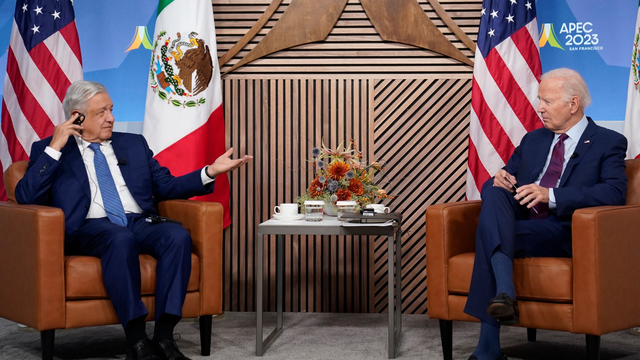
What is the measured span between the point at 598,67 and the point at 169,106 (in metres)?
2.88

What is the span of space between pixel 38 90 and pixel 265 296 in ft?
6.30

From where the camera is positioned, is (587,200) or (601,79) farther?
(601,79)

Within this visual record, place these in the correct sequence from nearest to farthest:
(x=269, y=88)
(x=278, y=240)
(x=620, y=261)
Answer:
(x=620, y=261) < (x=278, y=240) < (x=269, y=88)

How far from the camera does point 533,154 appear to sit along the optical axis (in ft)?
9.14

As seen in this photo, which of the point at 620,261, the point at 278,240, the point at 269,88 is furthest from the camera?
the point at 269,88

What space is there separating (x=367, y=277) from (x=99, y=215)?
5.83 ft

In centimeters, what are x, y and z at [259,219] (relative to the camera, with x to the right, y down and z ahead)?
(-41, 27, 371)

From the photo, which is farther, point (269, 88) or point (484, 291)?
point (269, 88)

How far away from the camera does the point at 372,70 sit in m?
3.68

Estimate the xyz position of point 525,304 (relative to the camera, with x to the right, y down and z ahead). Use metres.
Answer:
(0.86, 0.52, 2.32)

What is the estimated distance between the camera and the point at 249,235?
372cm

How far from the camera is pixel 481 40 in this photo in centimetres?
349

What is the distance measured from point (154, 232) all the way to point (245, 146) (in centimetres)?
128

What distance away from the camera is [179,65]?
11.3ft

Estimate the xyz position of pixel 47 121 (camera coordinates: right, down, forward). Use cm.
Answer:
(-164, -35, 335)

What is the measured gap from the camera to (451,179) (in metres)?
3.65

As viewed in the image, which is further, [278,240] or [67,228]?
[278,240]

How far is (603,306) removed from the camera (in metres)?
2.18

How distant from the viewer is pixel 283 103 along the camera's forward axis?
12.2ft

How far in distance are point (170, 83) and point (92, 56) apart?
966mm

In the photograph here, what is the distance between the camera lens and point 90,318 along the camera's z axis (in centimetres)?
234

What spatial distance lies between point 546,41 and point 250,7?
203 cm
